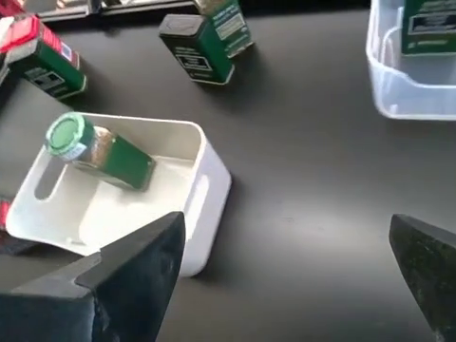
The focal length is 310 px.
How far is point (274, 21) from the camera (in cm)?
41.0
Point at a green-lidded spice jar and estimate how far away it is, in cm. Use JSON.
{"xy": [90, 147], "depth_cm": 28.3}
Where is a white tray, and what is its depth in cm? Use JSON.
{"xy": [90, 213], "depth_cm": 37.6}
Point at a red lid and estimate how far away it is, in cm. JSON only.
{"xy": [23, 31], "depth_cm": 44.6}
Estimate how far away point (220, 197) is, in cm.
30.7
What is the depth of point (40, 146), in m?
0.464
